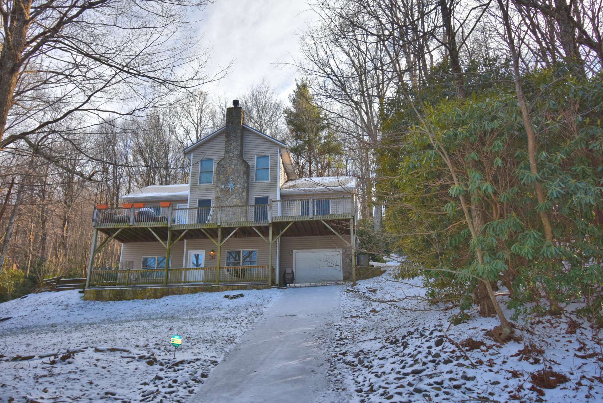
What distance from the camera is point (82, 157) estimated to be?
560 cm

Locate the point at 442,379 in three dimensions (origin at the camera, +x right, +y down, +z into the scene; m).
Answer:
(1.77, 2.22, 4.45)

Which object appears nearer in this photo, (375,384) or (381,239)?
(375,384)

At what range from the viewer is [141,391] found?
16.3 ft

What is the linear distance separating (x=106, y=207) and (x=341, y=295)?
36.8 feet

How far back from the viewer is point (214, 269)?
16.5 m

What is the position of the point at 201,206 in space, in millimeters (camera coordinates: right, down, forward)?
(-5059, 255, 18094)

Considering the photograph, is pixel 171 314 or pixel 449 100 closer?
pixel 449 100

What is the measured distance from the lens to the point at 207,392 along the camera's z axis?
5109mm

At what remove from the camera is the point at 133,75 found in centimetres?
512

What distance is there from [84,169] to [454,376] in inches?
249

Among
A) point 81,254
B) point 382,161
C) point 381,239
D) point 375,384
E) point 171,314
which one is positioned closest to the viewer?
point 375,384

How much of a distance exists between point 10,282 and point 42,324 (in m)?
7.95

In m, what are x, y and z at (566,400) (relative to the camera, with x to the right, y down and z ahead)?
(2.67, 2.00, 3.59)

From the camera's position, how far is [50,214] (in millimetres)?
16281

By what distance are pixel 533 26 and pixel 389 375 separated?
6371mm

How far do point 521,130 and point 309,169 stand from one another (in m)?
21.0

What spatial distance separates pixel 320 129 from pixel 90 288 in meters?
12.1

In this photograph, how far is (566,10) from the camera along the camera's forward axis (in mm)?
5637

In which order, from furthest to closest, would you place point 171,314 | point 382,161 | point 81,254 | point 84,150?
point 81,254 > point 171,314 > point 382,161 > point 84,150

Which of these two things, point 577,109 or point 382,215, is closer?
point 577,109

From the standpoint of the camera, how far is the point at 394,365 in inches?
208

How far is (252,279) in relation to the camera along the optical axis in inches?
621
